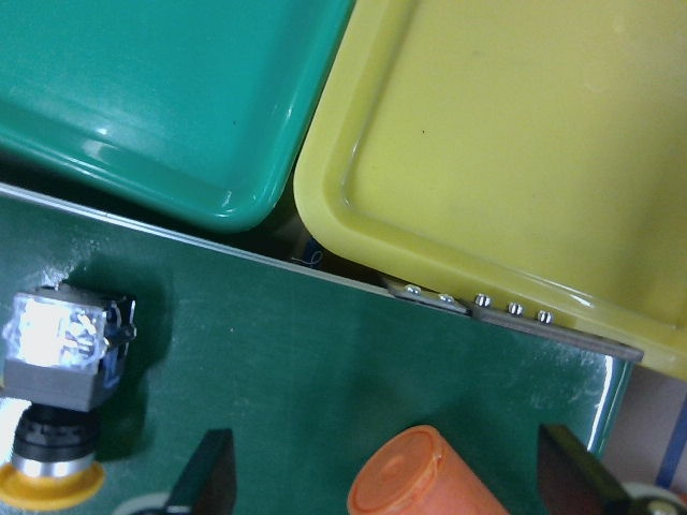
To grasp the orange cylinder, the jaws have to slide right.
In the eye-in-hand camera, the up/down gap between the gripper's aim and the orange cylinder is 2 centimeters down.
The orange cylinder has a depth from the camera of 18 centimeters.
